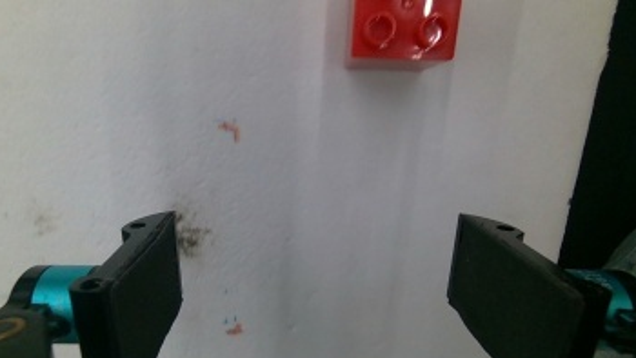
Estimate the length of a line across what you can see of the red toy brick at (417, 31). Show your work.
Real span: about 3.2 cm
Opposite edges: (351, 31), (457, 31)
Span in the image = 457 - 351 = 106 px
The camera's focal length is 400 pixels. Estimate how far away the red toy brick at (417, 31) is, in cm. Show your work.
Distance from the camera = focal length * real span / span in the image = 400 * 3.2 / 106 = 12.1 cm
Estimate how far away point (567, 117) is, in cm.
15.7
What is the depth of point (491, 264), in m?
0.088
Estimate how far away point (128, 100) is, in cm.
17.5
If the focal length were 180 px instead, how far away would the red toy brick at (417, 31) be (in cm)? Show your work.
Distance from the camera = focal length * real span / span in the image = 180 * 3.2 / 106 = 5.4 cm
